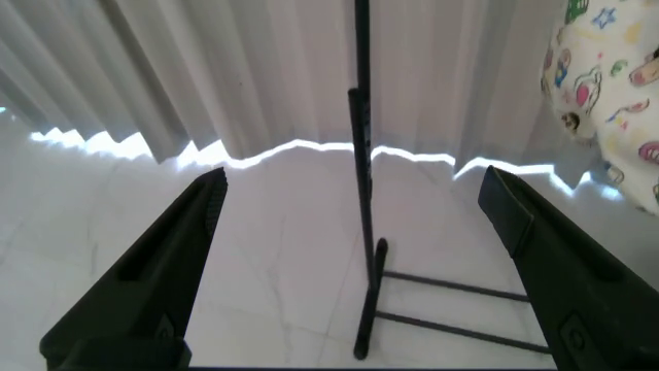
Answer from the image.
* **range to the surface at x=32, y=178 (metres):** 1.546
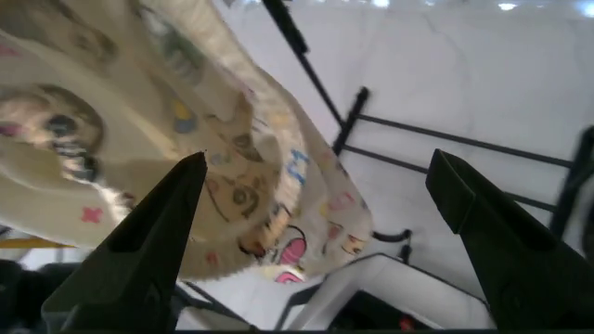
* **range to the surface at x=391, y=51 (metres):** 1.214
